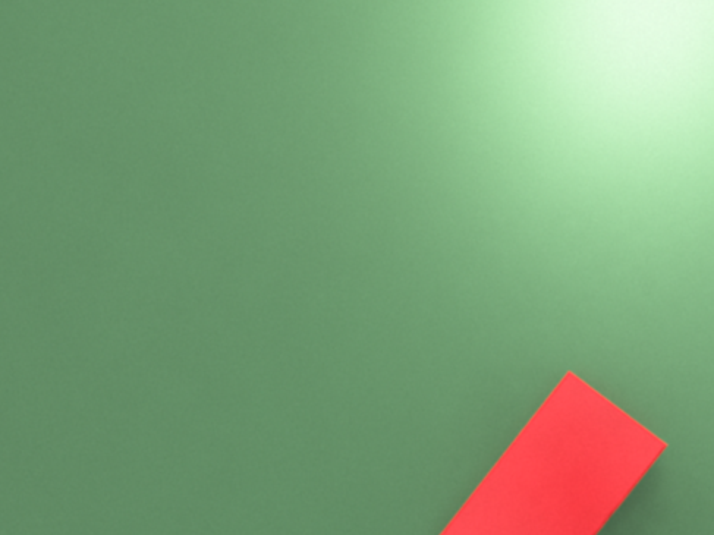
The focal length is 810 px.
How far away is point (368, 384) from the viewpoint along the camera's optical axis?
39.7cm

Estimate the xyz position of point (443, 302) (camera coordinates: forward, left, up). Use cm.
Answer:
(39.3, -4.2, -1.7)

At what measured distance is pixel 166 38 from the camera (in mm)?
455

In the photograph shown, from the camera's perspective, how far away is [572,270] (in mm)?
379

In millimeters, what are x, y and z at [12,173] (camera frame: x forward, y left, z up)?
(470, 196, 53)

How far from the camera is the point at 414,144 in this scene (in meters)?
0.408

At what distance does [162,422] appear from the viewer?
424 millimetres

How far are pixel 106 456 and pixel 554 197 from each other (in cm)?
26.7

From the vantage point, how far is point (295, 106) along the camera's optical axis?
0.428 metres

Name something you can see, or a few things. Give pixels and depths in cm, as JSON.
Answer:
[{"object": "block", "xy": [538, 507], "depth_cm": 32.9}]

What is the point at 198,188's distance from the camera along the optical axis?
437mm

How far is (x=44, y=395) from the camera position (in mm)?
445
